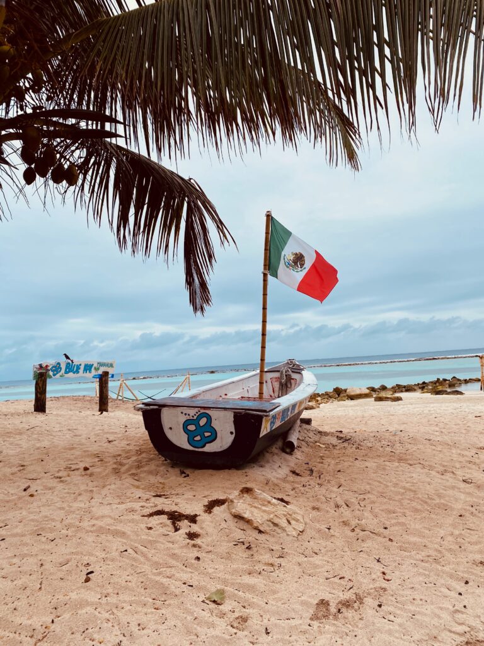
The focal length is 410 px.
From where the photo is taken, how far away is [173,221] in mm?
4836

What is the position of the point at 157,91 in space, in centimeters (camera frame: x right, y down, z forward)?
(-46, -127, 223)

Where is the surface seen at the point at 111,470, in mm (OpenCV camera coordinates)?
(-1380, 1553, 4297)

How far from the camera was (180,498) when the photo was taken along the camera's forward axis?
11.4ft

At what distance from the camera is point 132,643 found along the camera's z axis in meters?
1.91

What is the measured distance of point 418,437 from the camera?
20.5ft

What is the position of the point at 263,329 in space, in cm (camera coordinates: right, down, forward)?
(28, 9, 534)

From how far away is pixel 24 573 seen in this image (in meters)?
2.40

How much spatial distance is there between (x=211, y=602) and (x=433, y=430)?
18.5ft

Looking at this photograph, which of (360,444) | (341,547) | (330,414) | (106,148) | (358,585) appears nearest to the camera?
(358,585)

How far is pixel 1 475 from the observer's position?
161 inches

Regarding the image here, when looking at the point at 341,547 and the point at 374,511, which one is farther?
the point at 374,511

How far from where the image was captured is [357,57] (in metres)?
1.84

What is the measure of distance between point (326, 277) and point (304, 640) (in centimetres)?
436

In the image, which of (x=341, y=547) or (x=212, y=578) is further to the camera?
(x=341, y=547)

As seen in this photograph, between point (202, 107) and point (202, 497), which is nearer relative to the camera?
point (202, 107)

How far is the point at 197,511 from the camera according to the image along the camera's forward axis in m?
3.22

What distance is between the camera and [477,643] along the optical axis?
6.81 ft

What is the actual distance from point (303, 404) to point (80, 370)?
296 inches

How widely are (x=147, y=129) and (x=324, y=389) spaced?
901 inches

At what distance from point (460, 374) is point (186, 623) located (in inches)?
1224

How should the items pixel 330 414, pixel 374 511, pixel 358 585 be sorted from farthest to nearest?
pixel 330 414
pixel 374 511
pixel 358 585

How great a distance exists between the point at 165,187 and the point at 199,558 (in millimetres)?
3760
